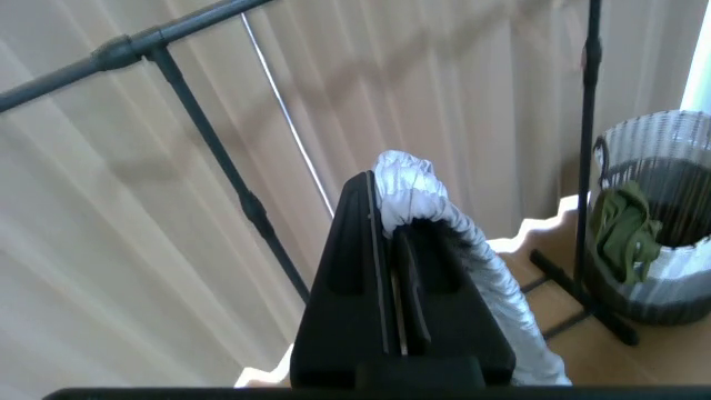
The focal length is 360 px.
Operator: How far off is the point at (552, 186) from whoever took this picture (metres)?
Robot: 1.287 metres.
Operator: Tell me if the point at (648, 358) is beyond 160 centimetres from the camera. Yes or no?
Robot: No.
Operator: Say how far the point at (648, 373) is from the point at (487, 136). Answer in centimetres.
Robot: 75.1 centimetres.
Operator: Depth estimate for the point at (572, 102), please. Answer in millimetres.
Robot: 1110 millimetres.
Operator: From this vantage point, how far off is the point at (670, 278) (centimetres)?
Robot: 81.9 centimetres.
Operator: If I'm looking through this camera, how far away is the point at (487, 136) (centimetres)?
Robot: 107.0 centimetres.
